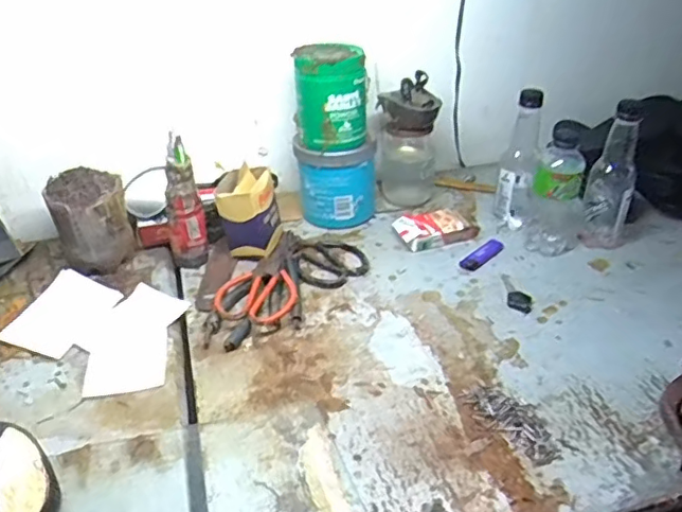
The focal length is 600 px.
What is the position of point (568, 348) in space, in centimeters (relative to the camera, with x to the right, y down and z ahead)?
(25.2, 10.2, 66.7)

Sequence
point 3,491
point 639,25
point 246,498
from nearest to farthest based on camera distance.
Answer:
point 3,491 → point 246,498 → point 639,25

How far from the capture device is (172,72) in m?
0.84

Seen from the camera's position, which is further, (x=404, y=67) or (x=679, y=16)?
(x=404, y=67)

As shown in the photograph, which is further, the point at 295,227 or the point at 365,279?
the point at 295,227

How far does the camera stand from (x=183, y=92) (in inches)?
33.77

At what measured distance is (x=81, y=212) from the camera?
0.75m

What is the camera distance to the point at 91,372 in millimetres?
665

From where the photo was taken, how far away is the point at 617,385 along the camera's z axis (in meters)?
0.62

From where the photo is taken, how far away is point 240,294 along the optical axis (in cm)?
74.8

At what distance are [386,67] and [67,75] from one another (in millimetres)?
457

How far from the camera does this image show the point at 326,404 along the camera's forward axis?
613 millimetres

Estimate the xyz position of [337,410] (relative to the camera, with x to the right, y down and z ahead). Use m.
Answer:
(-0.004, 0.158, 0.608)

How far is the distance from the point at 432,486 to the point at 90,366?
1.317 ft

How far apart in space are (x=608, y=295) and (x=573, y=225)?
12.4 centimetres

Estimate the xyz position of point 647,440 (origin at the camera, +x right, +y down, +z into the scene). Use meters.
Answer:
(0.287, 0.173, 0.565)

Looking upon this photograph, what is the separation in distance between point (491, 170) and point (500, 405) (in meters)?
0.51

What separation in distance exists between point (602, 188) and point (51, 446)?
0.73 metres

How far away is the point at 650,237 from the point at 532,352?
1.008 feet

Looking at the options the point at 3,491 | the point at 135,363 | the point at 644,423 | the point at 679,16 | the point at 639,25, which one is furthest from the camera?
the point at 639,25

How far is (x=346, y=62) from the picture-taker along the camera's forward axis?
0.77m

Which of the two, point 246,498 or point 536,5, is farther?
point 536,5

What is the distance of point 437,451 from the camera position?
56.4 cm
